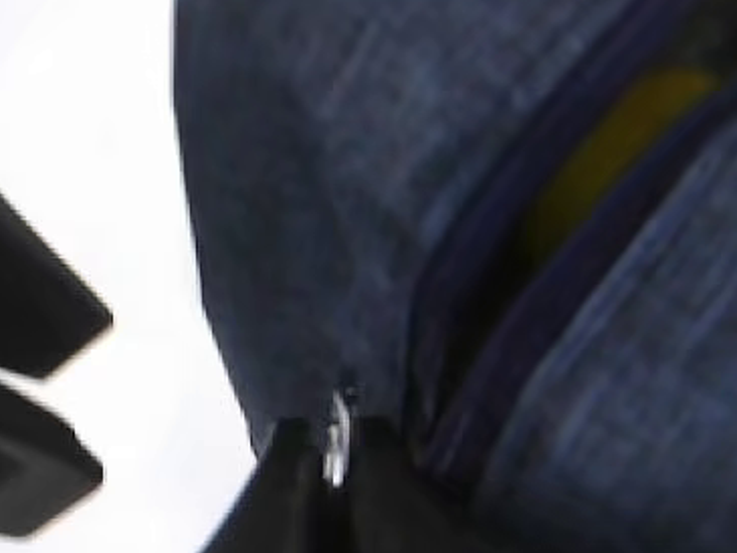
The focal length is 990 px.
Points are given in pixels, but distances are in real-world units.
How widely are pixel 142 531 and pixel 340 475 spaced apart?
0.645ft

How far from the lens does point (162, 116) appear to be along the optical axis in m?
0.38

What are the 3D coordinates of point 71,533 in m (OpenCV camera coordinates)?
(-0.086, 0.075, 0.286)

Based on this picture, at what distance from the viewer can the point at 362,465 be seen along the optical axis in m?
0.10

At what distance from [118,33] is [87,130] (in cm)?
5.6

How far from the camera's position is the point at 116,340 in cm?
32.2

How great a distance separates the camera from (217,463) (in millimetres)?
288

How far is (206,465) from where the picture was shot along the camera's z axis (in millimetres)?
289

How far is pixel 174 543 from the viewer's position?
0.909 ft

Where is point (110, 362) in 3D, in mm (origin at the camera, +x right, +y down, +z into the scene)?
(-83, 28, 317)

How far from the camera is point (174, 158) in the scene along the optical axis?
0.37 meters

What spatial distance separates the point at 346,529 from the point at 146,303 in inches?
9.45

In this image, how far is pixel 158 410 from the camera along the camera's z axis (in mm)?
303

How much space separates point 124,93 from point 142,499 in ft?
0.58

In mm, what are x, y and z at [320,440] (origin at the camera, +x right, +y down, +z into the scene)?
(-5, 18, 110)

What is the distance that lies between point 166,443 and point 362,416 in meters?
0.19

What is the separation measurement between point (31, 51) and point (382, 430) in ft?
1.18

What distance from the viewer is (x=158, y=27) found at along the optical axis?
0.41 metres
